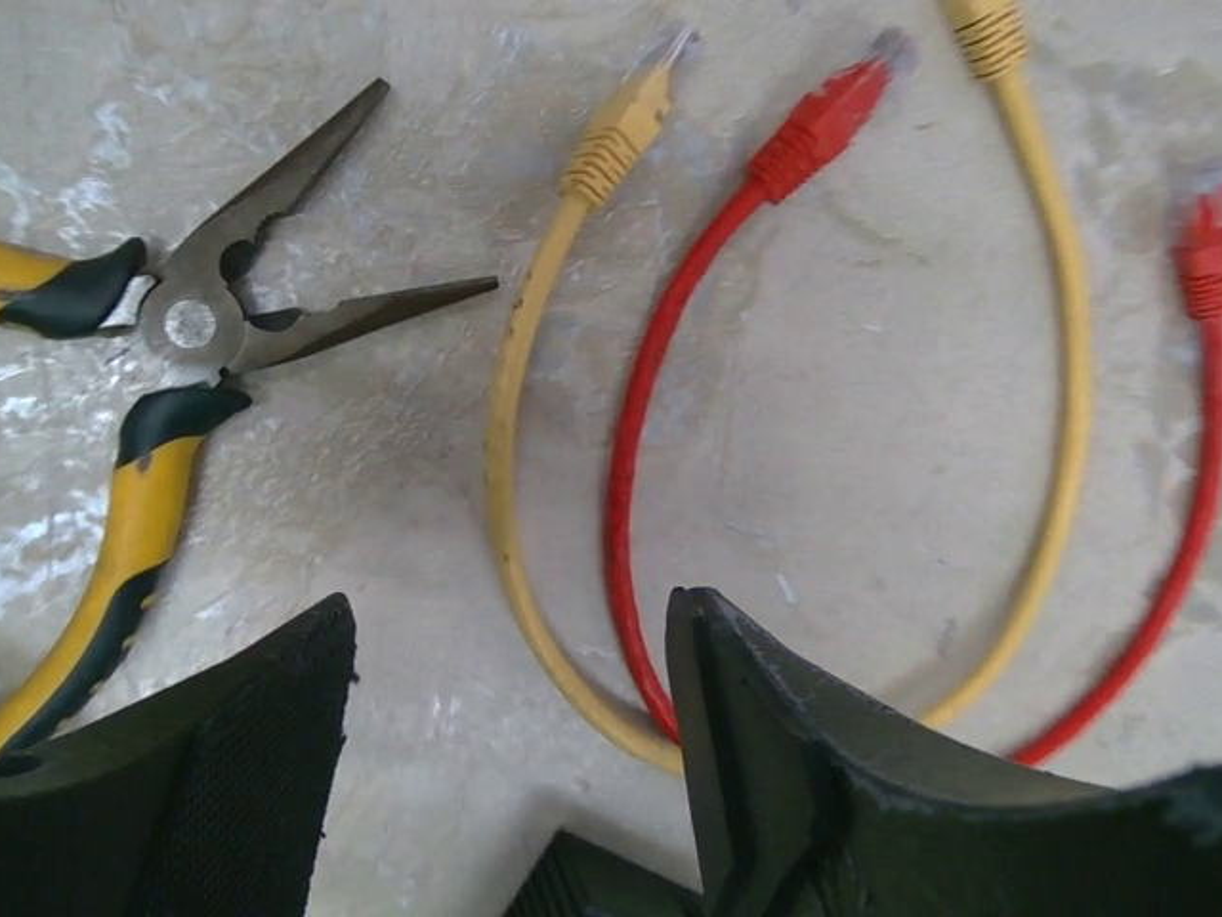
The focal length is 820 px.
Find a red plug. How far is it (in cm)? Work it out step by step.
Location: (1211, 249)
Edges: (1210, 165), (1210, 318)
Size in the image = 318 − 165 = 153 px
Actual size ≈ 4.2 cm
Depth = focal length × actual size / size in the image = 820 × 4.2 / 153 = 22.5 cm
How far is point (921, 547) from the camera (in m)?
0.22
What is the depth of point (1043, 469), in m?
0.22
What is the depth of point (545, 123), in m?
0.17
